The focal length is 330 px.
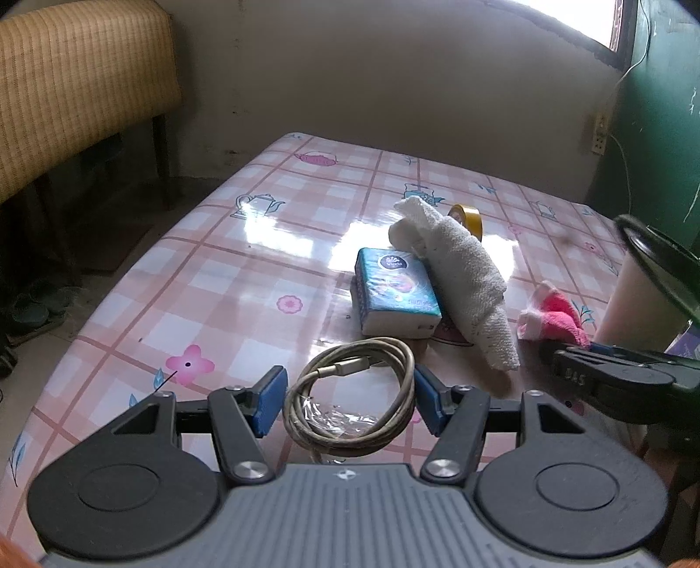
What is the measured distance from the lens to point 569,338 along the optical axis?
20.1 cm

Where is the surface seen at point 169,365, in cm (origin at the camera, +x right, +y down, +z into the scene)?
(-11.0, 4.1, 17.5)

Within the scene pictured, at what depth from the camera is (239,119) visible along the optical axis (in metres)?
1.001

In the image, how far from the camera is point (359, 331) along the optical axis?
228 millimetres

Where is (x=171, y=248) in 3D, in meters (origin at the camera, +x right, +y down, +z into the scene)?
(-0.159, -0.044, 0.258)

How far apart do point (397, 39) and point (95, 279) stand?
1218mm

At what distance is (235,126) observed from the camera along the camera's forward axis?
1.019 m

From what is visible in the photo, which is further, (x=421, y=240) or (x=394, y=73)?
(x=394, y=73)

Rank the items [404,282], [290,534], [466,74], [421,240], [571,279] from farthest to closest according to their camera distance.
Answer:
[466,74] > [571,279] > [421,240] > [404,282] > [290,534]

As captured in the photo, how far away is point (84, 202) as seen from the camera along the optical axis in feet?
3.081

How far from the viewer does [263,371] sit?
0.620ft

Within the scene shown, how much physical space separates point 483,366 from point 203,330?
197 millimetres

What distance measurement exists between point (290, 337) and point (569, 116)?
1270 millimetres

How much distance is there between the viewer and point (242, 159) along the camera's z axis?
1109mm

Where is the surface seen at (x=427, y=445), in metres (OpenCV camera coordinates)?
(0.044, 0.083, 0.166)

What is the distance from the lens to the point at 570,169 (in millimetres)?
990

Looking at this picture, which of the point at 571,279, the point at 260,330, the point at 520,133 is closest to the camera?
the point at 260,330

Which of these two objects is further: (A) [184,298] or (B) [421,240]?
(B) [421,240]

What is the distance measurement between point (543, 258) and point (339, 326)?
10.88 inches

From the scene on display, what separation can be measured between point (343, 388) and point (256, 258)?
138mm

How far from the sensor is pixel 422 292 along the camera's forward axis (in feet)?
0.748

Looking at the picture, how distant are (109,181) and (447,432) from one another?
1.528m

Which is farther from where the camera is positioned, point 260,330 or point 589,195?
point 589,195
